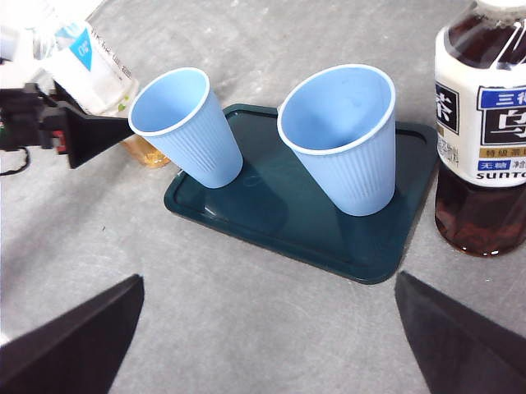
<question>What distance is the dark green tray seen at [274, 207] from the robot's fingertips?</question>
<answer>That's about 24 centimeters.</answer>
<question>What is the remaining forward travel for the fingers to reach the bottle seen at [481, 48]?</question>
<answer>Around 6 centimeters forward.</answer>
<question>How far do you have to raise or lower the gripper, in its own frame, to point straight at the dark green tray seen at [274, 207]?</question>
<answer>Move 7 centimeters down.</answer>
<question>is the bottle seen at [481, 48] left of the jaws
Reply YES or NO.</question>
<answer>NO.</answer>
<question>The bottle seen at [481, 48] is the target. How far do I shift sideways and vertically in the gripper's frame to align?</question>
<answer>You'd move 9 centimeters right and 7 centimeters up.</answer>
